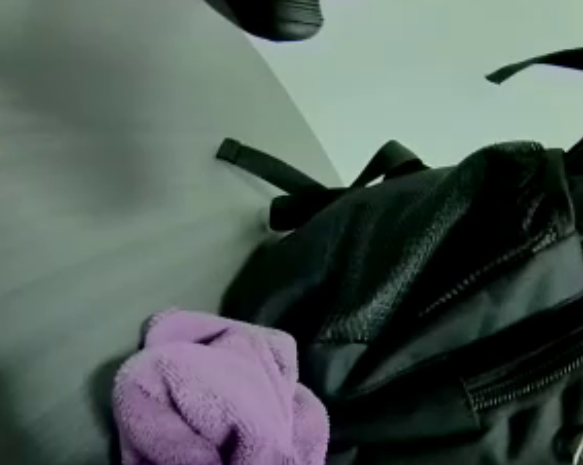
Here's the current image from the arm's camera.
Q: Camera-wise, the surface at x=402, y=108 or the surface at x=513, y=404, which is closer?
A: the surface at x=513, y=404
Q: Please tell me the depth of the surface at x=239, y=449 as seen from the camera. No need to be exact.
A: 76 mm
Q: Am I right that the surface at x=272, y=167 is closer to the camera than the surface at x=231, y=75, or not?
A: yes
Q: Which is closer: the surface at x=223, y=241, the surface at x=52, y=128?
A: the surface at x=52, y=128
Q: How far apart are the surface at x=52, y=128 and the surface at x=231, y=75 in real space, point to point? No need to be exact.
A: 352 mm
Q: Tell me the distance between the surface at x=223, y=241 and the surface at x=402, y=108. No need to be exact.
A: 566 mm
